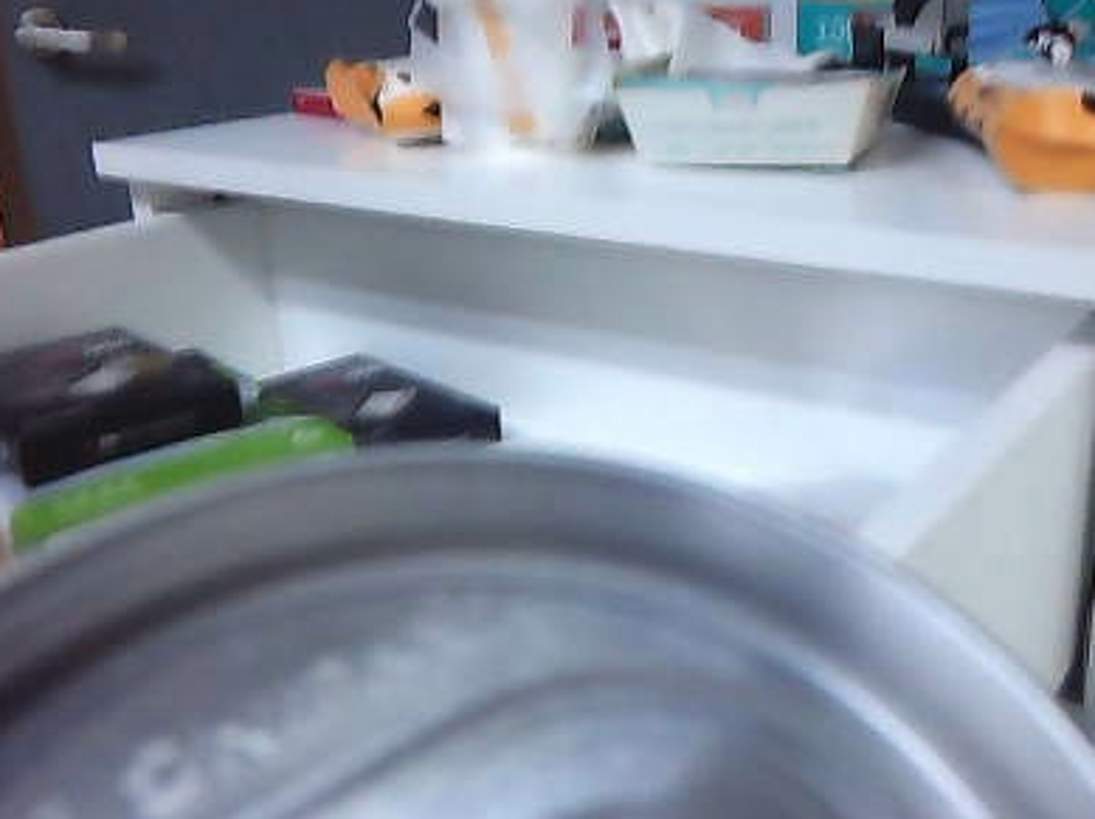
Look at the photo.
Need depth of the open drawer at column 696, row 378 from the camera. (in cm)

57.4 cm.

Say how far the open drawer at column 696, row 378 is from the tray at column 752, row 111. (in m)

0.138 m.

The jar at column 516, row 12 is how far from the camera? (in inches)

25.3 in.

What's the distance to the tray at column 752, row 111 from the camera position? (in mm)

613 mm.

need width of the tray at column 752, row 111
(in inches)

1.7 in.

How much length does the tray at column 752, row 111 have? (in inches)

5.1 in.

